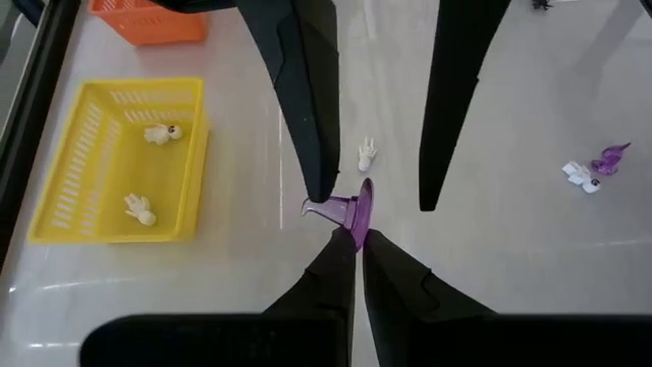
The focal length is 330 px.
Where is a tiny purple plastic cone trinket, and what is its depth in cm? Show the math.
Pixel: (605, 164)
Edge pixels: (597, 172), (630, 144)
Size in the image = sqrt((630 - 597)^2 + (172 - 144)^2) = 43 px
Actual size: about 4.3 cm
Depth = focal length * actual size / size in the image = 330 * 4.3 / 43 = 33.0 cm
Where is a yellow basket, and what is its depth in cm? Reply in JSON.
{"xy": [109, 166], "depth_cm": 31.6}
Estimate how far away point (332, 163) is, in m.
0.099
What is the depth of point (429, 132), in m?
0.084
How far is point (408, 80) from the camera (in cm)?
37.0
